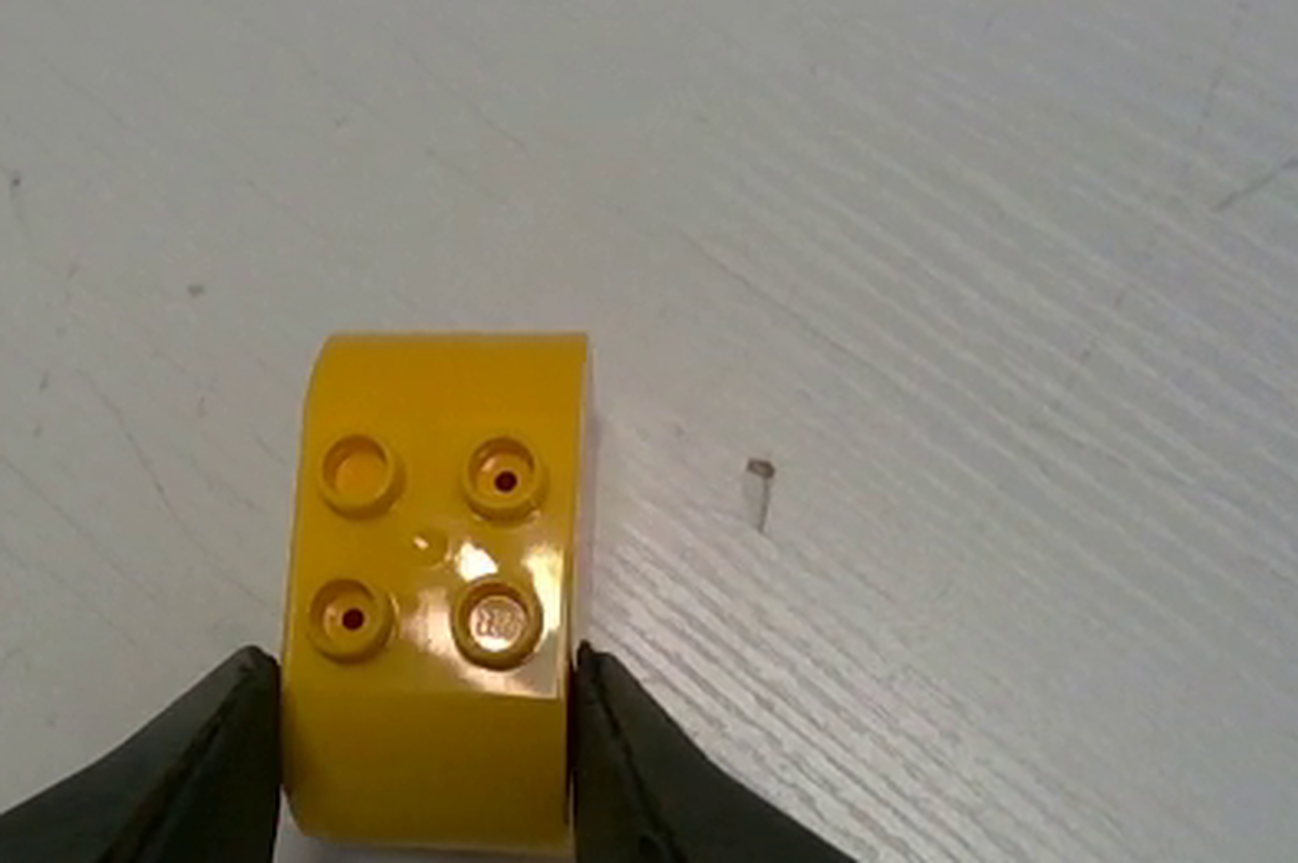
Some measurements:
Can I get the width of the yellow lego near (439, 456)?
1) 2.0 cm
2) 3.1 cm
2
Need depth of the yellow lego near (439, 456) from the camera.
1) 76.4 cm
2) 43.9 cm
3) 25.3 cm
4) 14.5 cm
4
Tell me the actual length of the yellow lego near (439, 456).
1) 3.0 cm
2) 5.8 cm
2
